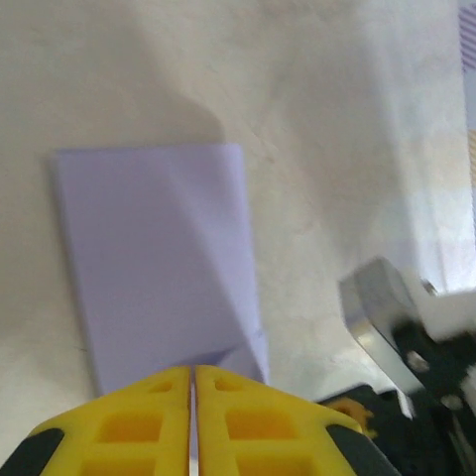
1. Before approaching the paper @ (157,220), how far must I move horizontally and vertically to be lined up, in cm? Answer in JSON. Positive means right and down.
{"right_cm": -1.4, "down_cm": -1.0}
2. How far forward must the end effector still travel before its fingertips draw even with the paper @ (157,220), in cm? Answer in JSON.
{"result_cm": 7.7}
